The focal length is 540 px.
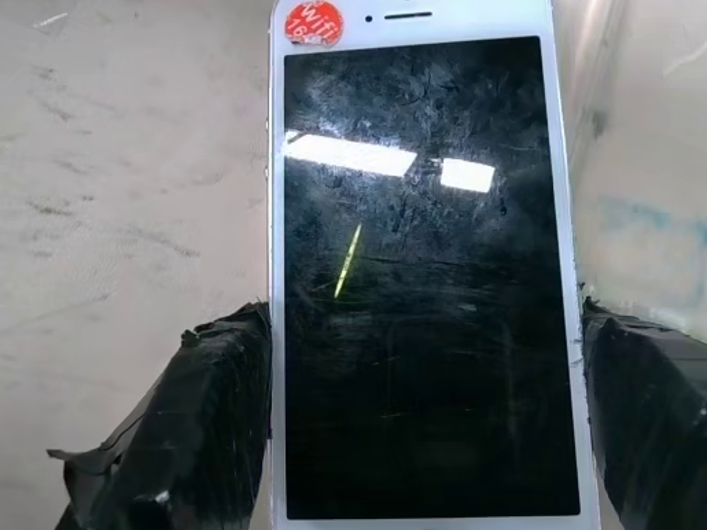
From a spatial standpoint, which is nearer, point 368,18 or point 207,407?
point 207,407

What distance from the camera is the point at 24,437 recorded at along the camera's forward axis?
4.18 inches

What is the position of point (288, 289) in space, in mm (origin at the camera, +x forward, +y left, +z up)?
(99, 12, -4)

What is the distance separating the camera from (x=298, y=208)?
103mm

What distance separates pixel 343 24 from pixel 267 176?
3.4 centimetres

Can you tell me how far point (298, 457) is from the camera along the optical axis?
0.300 feet

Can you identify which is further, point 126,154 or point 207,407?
point 126,154

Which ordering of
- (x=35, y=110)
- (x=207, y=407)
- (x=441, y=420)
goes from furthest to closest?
(x=35, y=110) → (x=441, y=420) → (x=207, y=407)

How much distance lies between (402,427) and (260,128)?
6.8 centimetres

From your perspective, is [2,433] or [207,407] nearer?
[207,407]

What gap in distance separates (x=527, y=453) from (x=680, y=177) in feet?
0.216

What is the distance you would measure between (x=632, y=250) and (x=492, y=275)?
3.3 cm

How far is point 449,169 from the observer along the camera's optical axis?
3.95 inches

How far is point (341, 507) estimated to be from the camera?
0.090m

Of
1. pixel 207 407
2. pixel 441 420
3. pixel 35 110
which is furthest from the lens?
pixel 35 110

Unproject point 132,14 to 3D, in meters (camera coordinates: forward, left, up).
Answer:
(0.125, 0.050, 0.057)

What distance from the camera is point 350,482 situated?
9.1 centimetres

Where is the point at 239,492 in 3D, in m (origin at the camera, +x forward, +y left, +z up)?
(0.075, 0.016, -0.032)

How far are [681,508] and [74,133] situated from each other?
129mm

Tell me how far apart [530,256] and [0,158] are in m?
0.112

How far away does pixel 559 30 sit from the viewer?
117 mm

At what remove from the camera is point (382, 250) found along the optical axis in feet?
0.326

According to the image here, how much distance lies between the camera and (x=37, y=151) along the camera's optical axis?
11.9 cm
